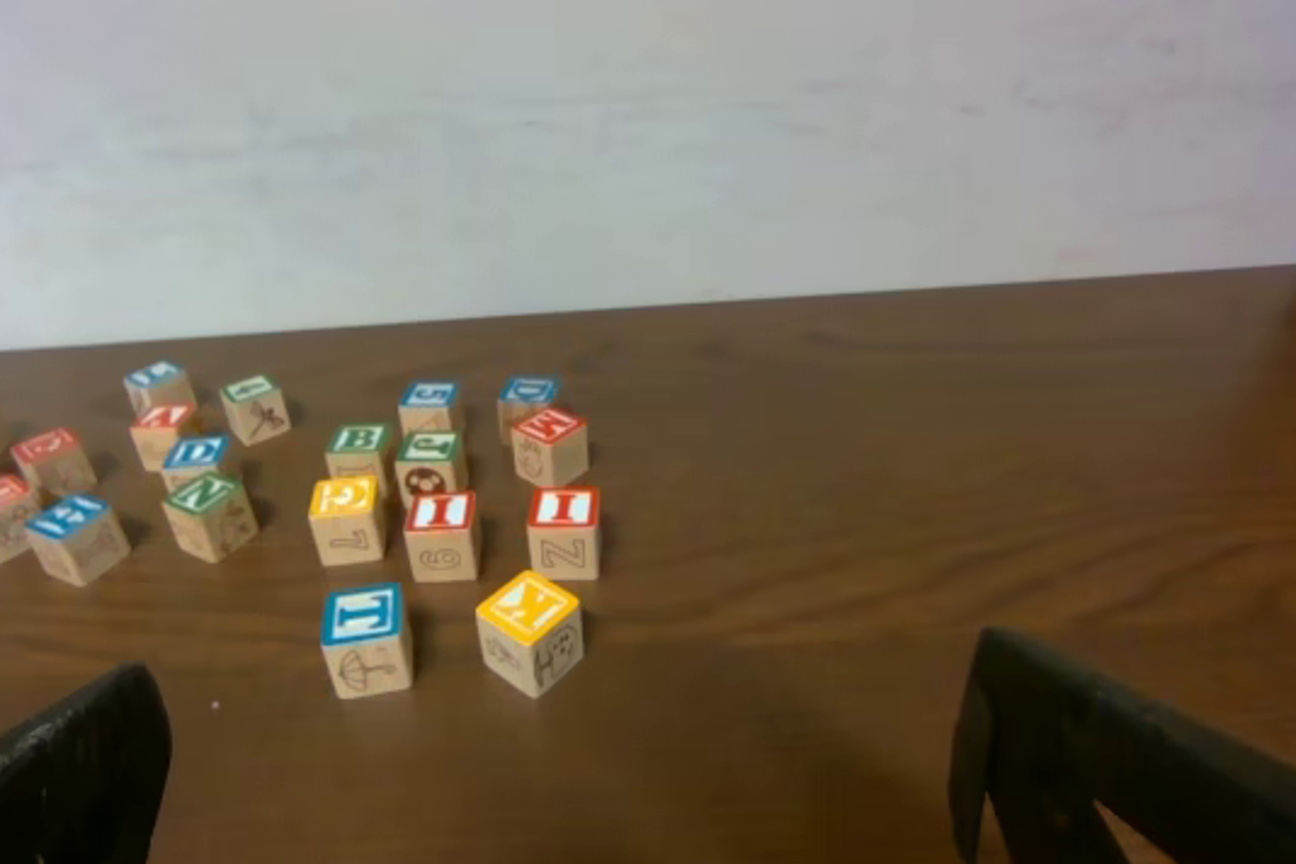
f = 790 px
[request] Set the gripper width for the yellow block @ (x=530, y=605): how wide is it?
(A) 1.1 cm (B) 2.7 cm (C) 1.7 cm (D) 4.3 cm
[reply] (B) 2.7 cm
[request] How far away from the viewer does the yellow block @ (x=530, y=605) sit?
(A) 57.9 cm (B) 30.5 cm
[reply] (B) 30.5 cm
